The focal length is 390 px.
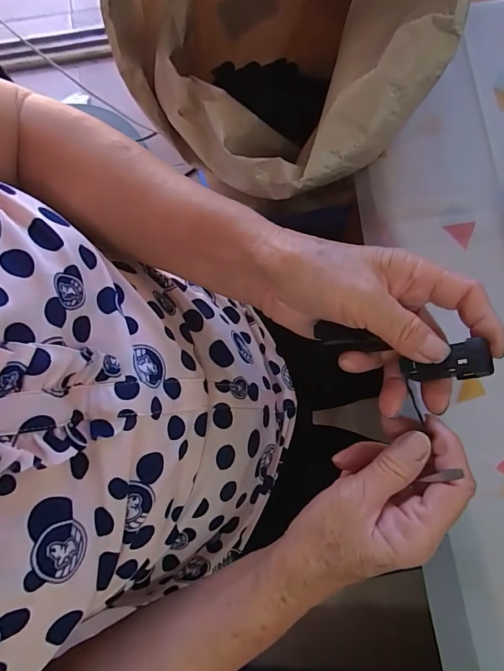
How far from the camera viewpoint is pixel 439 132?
0.34 metres

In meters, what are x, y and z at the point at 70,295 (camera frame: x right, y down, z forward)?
(-0.098, -0.021, 0.233)

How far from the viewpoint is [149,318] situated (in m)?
0.28

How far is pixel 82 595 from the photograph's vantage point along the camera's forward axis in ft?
0.72

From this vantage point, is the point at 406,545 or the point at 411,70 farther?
the point at 411,70

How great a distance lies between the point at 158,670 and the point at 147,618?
1.55 inches

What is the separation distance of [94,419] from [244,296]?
0.11 meters

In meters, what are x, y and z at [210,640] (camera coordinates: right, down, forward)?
(-0.024, 0.185, 0.230)

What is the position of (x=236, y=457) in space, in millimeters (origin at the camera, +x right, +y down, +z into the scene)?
(-10, 95, 299)

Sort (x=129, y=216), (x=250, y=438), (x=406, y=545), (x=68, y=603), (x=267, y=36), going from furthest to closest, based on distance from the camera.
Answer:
(x=267, y=36), (x=250, y=438), (x=129, y=216), (x=68, y=603), (x=406, y=545)

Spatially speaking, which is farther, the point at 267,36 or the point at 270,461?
the point at 267,36

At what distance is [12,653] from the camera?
203 mm

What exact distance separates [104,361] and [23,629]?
139 millimetres

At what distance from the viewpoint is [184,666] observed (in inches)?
9.13

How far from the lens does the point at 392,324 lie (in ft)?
0.66

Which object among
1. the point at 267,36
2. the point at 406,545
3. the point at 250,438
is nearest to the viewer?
the point at 406,545

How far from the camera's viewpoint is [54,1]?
116.6cm

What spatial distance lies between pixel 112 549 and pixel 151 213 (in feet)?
0.68

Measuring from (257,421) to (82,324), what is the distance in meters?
0.15

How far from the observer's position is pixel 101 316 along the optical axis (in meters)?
0.25

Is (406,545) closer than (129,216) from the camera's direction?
Yes

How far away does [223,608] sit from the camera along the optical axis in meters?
0.24

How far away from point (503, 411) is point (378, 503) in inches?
6.57
